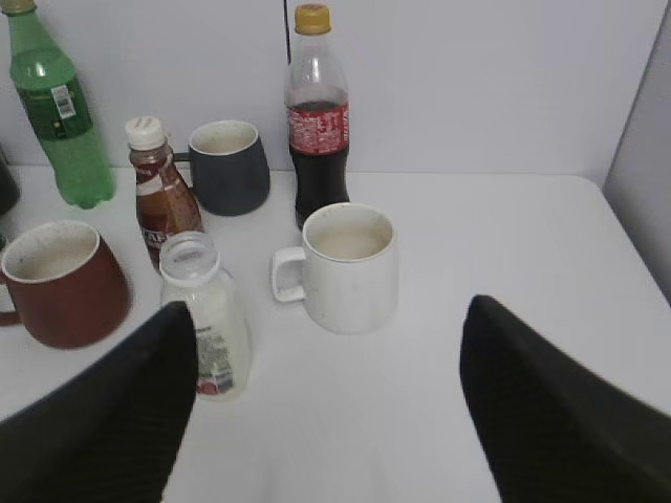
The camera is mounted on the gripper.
1. How far is the point at <136, 134> located from the point at <593, 244>, in cm?
It comes to 46 centimetres.
2. Which is closer to the camera if you compare the point at <576, 332> and the point at <55, 208>?
Looks like the point at <576, 332>.
3. Estimate the distance from the camera to the point at <430, 352>. Measure in cm.
Depth: 44 centimetres.
